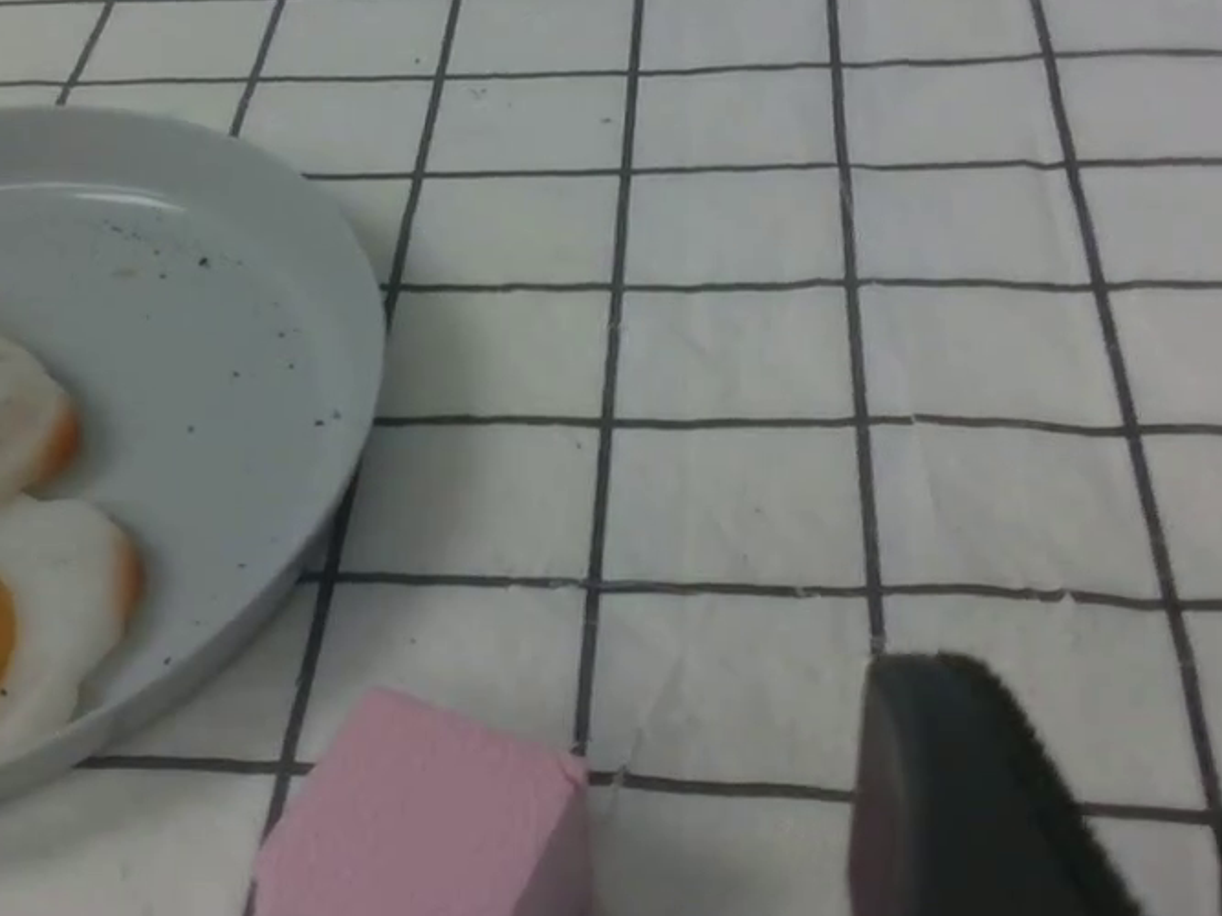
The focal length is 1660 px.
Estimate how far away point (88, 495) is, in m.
0.317
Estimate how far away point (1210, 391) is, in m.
0.308
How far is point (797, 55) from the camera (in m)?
0.400
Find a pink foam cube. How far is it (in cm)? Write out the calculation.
Location: (418, 861)
Edge pixels: (262, 848), (589, 848)
Apparent span = 589 - 262 = 327 px
Actual span ≈ 4.5 cm
Distance = focal length * actual span / apparent span = 1660 * 4.5 / 327 = 22.8 cm
